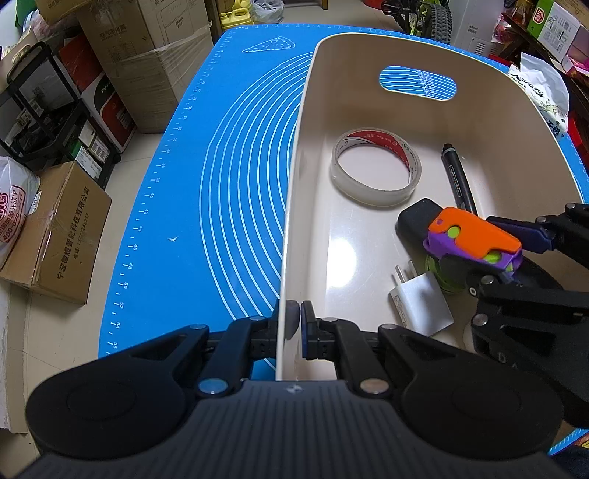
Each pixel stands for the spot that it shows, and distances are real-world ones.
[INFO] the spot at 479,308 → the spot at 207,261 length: 20.7 cm
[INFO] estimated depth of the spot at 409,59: 19.6 cm
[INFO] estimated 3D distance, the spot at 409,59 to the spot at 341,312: 23.3 cm
